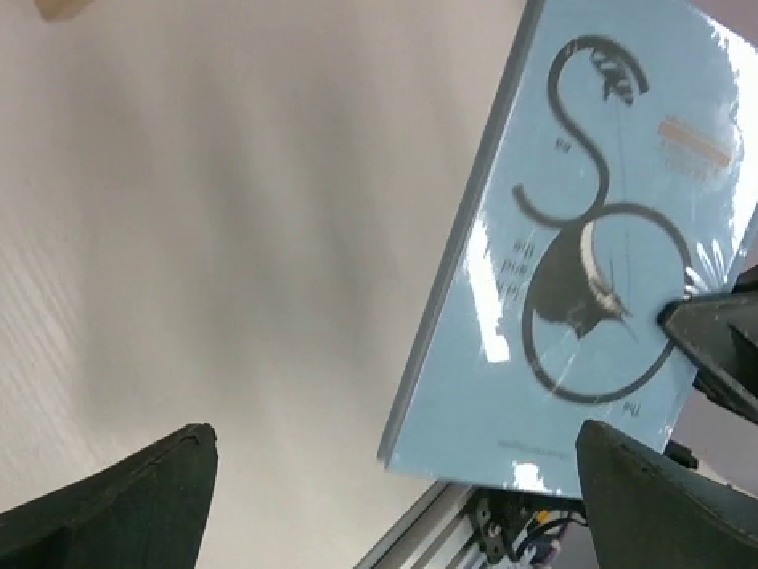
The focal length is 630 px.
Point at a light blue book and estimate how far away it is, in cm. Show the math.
Pixel: (644, 124)
Endpoints: (523, 490), (686, 2)
Size in pixels = sqrt((686 - 523)**2 + (490 - 2)**2) = 515 px
Real size ~ 22.1 cm
Distance = focal length * real size / size in pixels = 630 * 22.1 / 515 = 27.0 cm
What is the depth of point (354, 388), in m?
0.454
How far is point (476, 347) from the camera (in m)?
0.270
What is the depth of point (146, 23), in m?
0.338
